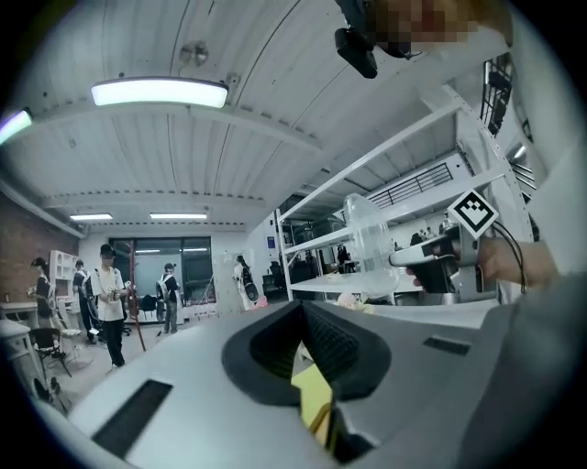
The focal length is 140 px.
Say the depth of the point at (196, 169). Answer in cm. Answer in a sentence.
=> The point at (196, 169) lies at roughly 185.1 centimeters from the camera.
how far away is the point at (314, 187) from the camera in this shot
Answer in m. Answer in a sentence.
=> The camera is separated from the point at (314, 187) by 7.337 meters.
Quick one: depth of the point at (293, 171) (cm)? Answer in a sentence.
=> The estimated depth of the point at (293, 171) from the camera is 247.1 centimeters.
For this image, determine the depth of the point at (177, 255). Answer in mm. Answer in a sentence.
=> Seen from the camera, the point at (177, 255) lies at a depth of 3595 millimeters.
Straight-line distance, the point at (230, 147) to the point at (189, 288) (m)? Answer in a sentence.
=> Measured in 3D, the distance from the point at (230, 147) to the point at (189, 288) is 4.215 meters.
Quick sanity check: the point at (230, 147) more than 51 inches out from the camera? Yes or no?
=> yes
